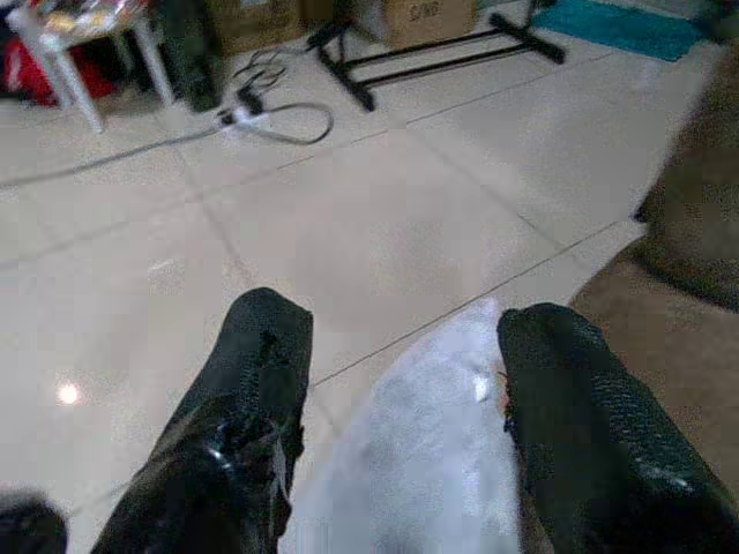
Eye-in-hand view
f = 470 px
The camera sees the pillow at (x=427, y=451) at a depth of 30.6 cm.
The point at (x=87, y=165) is more remote from the camera than the point at (x=457, y=372) by 75.3 cm.
The depth of the point at (x=233, y=111) is 113.1 cm.
